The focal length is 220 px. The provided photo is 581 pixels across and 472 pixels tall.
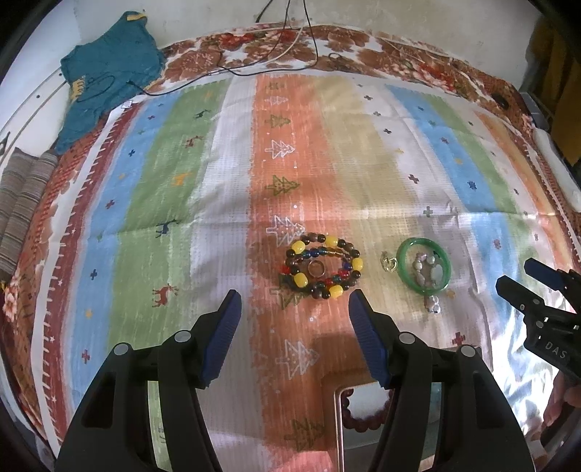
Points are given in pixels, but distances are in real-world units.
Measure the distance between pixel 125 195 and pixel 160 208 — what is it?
0.09m

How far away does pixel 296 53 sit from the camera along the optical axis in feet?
1.56

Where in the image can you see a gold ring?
(317, 268)

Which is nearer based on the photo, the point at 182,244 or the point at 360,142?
the point at 182,244

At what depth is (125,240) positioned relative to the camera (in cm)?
23.5

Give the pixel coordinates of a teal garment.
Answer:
[108,69]

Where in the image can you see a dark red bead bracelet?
(358,414)

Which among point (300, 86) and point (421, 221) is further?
point (300, 86)

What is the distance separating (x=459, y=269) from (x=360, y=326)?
226mm

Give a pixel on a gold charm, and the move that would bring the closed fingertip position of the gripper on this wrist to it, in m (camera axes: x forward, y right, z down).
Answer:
(388, 261), offset (0.106, 0.107, -0.009)

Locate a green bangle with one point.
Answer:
(423,268)

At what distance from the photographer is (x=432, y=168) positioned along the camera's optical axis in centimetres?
30.4

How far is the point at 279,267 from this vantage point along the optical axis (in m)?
0.23

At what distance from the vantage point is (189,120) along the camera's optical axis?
340mm

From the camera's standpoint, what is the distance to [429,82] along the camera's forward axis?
19.18 inches

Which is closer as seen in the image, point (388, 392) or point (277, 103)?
point (388, 392)

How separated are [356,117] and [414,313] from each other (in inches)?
13.15

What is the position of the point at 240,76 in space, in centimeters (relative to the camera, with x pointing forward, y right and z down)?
(41.5, -12.8, -38.8)

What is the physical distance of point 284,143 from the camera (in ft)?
1.02

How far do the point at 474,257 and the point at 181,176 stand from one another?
0.43m

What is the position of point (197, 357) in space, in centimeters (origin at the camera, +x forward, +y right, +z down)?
(6.8, -3.5, 4.3)

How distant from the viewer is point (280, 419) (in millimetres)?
157
